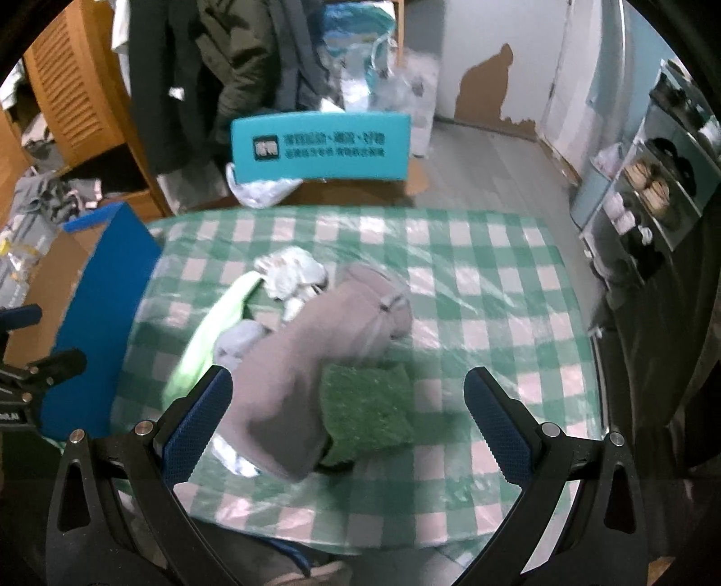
<question>Could you estimate how far the green sponge at [367, 408] is from the camera in inches? Tell me briefly.</question>
<answer>8.0 inches or so.</answer>
<question>Tell me the distance from the viewpoint to the surface at [400, 134]. Give it in inches. Tell me briefly.</question>
<answer>Approximately 17.7 inches.</answer>
<question>Would you say the surface at [531, 394] or the surface at [466, 138] is farther from the camera? Tell me briefly.</question>
<answer>The more distant is the surface at [466, 138].</answer>
